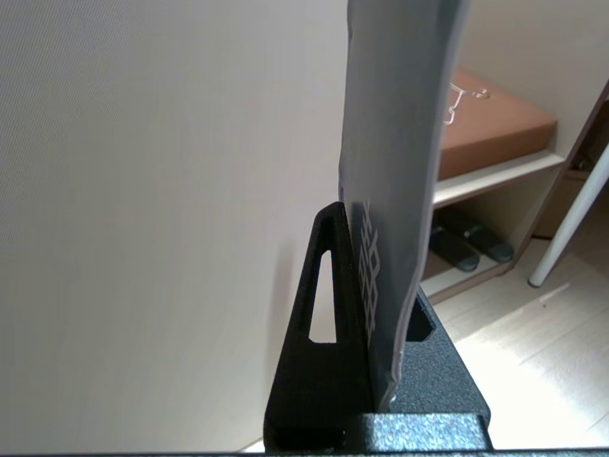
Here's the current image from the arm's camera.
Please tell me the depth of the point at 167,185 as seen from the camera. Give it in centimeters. 40.6 cm
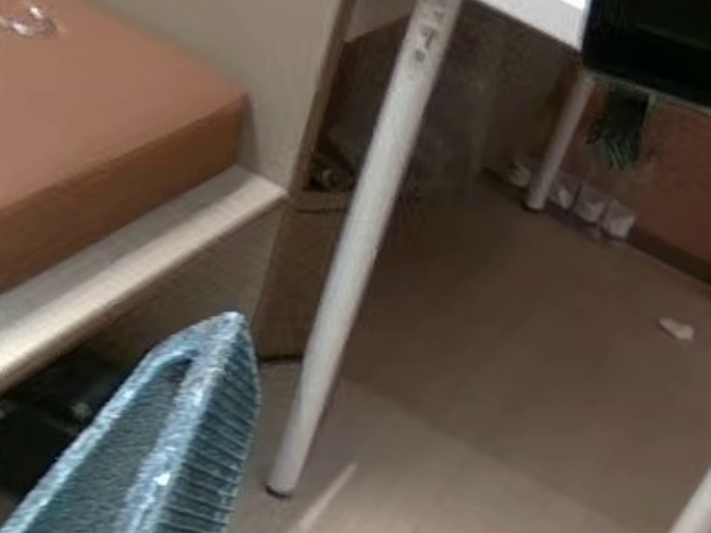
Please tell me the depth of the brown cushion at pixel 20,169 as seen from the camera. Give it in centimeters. 85.4 cm
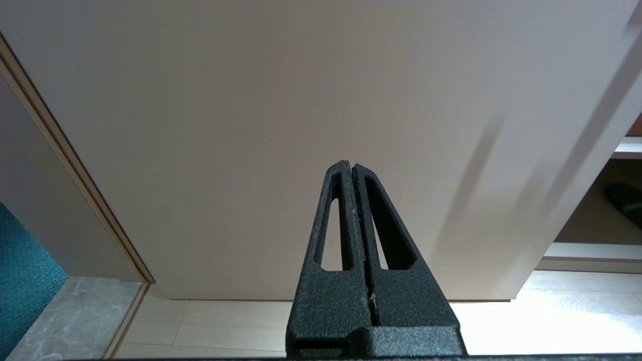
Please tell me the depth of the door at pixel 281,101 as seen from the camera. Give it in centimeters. 50.5 cm
